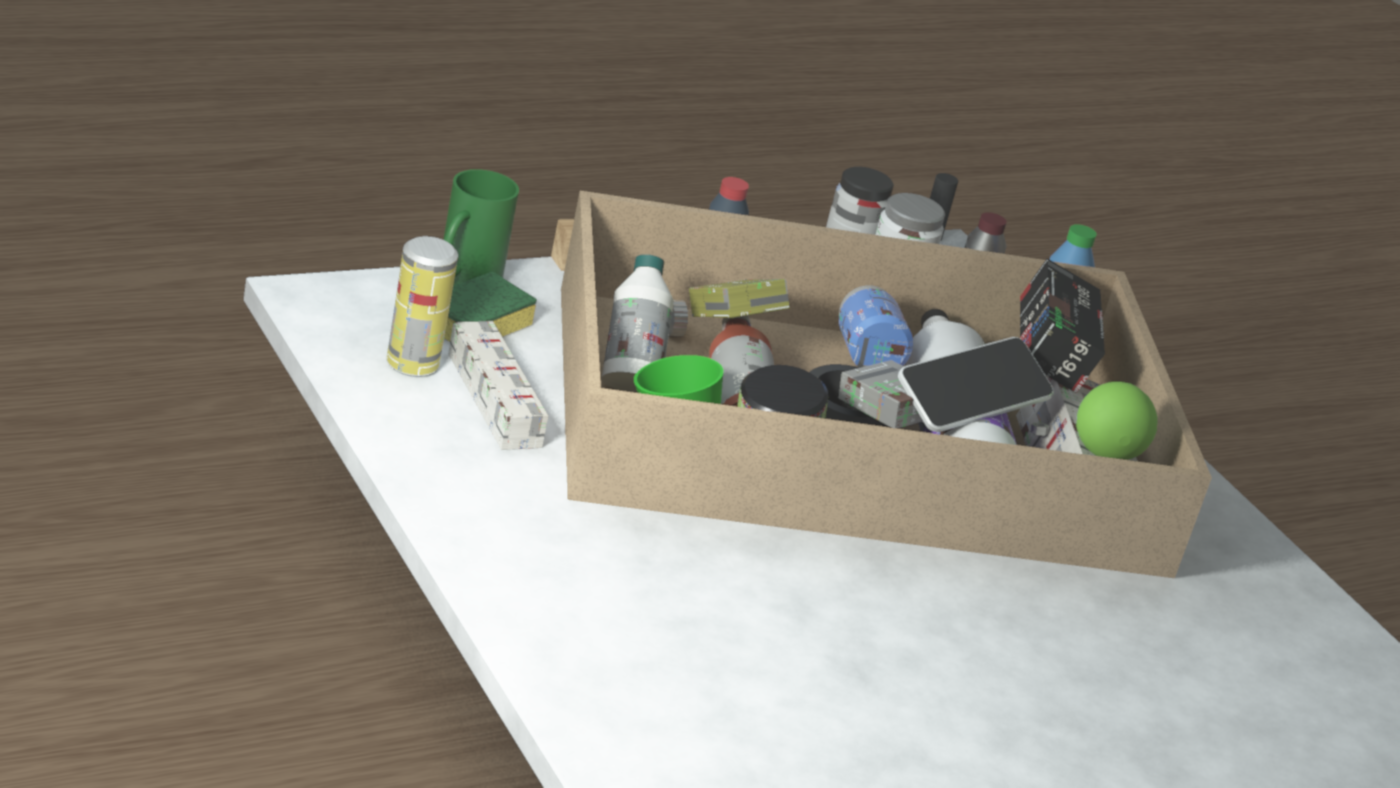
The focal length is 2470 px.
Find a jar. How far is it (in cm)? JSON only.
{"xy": [874, 327], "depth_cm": 250.0}
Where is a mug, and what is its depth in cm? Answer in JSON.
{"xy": [480, 222], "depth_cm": 255.7}
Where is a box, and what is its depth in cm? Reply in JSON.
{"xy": [497, 385], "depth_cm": 239.0}
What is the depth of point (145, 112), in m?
4.29
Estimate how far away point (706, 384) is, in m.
2.42
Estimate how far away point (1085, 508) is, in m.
2.36
